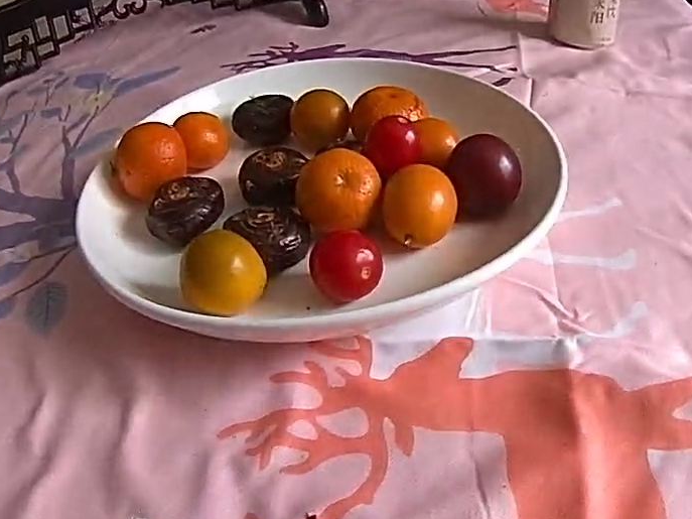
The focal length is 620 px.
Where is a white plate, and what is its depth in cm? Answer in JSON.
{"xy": [124, 256], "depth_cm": 27.6}
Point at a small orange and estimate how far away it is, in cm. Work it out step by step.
Position in the image: (336, 188)
Edges: (296, 189), (380, 189)
Size in the image = 380 - 296 = 84 px
True size ≈ 3.9 cm
Distance from the camera = focal length · true size / size in the image = 620 · 3.9 / 84 = 28.8 cm
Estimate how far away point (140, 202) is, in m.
0.312
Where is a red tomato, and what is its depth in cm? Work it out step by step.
Position in the image: (348, 266)
Edges: (312, 276), (380, 253)
Size in the image = √((380 - 312)² + (276 - 253)²) = 72 px
True size ≈ 3.0 cm
Distance from the camera = focal length · true size / size in the image = 620 · 3.0 / 72 = 25.8 cm
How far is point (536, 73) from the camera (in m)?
0.444
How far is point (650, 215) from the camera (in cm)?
32.1
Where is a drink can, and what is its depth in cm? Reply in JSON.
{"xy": [582, 15], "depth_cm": 47.4}
